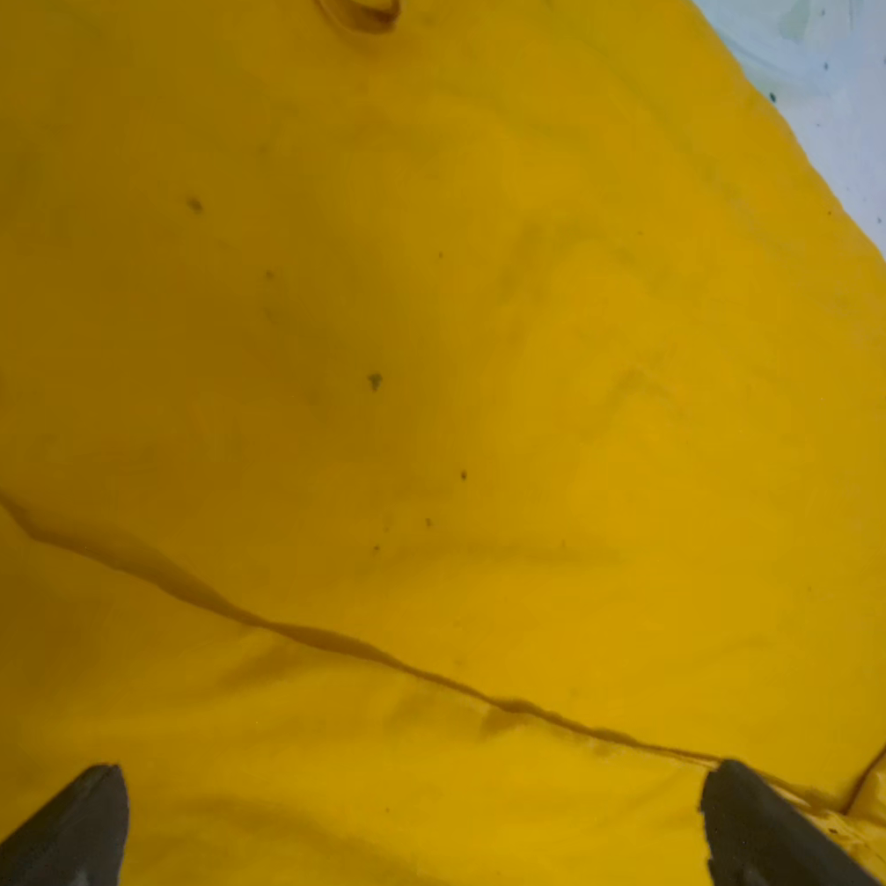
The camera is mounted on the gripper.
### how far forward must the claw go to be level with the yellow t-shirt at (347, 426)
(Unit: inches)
3.1 in.

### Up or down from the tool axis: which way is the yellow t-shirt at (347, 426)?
Up.

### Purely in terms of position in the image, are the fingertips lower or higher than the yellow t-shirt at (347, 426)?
Lower.

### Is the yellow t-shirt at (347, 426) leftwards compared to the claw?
Yes.

